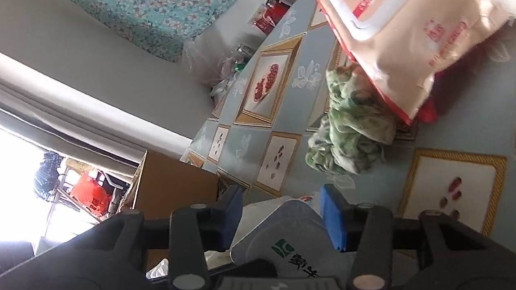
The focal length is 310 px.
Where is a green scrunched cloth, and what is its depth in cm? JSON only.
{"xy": [352, 135], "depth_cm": 19.3}
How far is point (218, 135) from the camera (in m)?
0.54
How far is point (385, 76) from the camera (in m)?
0.19
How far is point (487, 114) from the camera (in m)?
0.15
